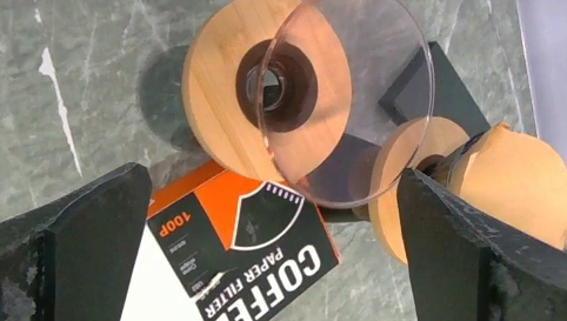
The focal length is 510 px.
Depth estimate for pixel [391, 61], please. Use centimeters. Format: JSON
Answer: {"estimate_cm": 29.0}
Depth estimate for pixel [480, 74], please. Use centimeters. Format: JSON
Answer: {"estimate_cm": 64.6}
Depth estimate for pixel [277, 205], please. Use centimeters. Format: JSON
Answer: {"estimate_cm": 42.5}
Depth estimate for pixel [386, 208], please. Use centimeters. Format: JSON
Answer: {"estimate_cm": 37.2}
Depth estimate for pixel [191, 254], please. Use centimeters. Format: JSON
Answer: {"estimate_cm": 38.8}
